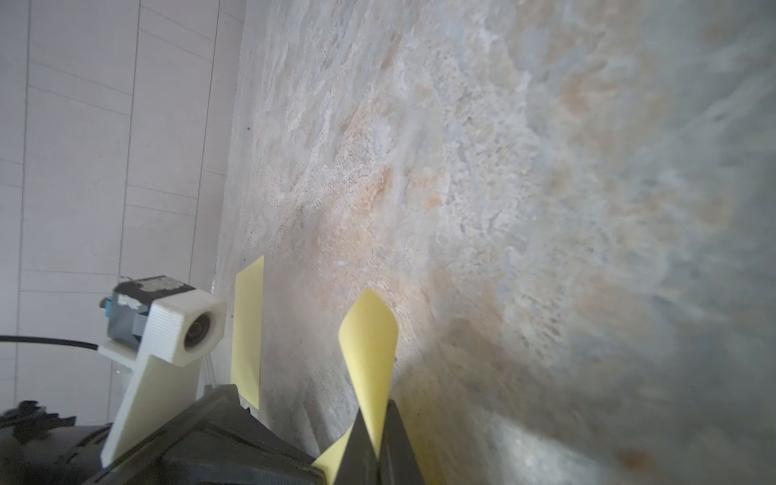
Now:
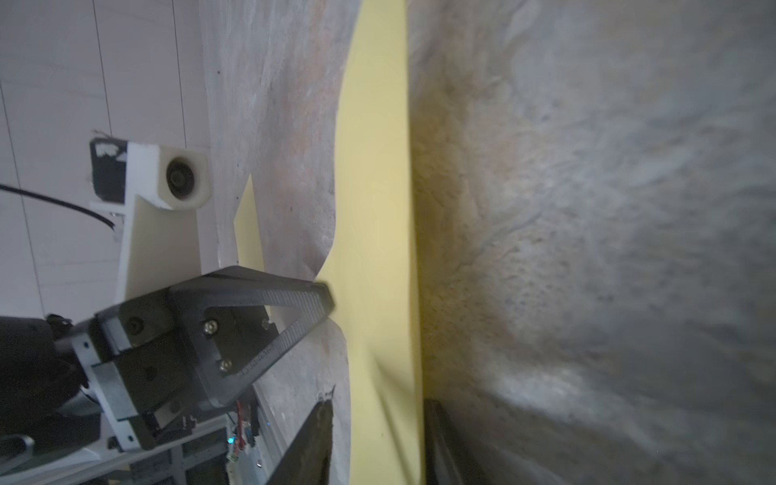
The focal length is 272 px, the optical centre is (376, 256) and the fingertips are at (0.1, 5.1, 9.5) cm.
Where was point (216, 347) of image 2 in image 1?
out of view
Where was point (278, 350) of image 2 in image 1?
out of view
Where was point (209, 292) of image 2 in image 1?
[204, 468]
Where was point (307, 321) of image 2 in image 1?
out of view
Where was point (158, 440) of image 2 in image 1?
out of view
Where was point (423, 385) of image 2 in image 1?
out of view
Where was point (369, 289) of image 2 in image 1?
out of view
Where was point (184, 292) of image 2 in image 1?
[178, 465]
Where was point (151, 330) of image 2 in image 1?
out of view
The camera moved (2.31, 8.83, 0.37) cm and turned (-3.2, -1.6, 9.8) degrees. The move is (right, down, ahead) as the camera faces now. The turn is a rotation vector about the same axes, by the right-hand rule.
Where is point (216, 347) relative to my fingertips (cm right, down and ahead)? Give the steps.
In image 1: out of view, so can't triangulate
Estimated depth: about 14.7 cm
Right of the camera: about -8.7 cm
Down from the camera: about 4.5 cm
Offset = (right, down, depth) - fingertips = (-8.7, 4.5, 14.7) - (0.1, 5.1, 9.5) = (-8.8, -0.6, 5.2) cm
Between the fingers? no
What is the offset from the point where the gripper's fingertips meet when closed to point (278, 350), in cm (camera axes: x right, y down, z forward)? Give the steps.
In image 1: out of view, so can't triangulate
Estimated depth: about 15.0 cm
Right of the camera: about -5.4 cm
Down from the camera: about 4.8 cm
Offset = (right, down, depth) - fingertips = (-5.4, 4.8, 15.0) - (0.1, 5.1, 9.5) = (-5.5, -0.3, 5.5) cm
Between the fingers? no
